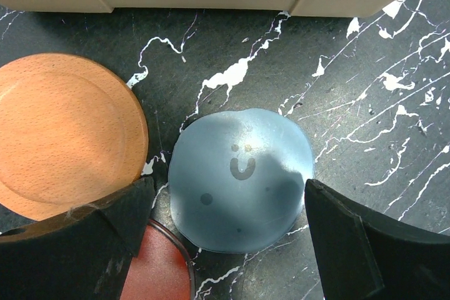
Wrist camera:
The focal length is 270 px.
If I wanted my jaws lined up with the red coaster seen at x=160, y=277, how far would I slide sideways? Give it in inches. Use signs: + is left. 1.5
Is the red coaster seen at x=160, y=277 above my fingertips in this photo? no
